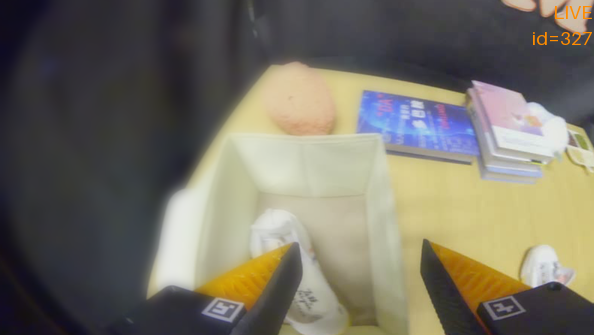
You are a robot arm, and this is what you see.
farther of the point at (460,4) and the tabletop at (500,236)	The point at (460,4)
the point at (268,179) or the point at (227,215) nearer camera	The point at (227,215)
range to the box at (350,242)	36.0 centimeters
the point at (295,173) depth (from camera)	35.7 centimeters
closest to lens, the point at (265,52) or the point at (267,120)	The point at (267,120)
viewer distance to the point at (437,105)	48.7 centimeters
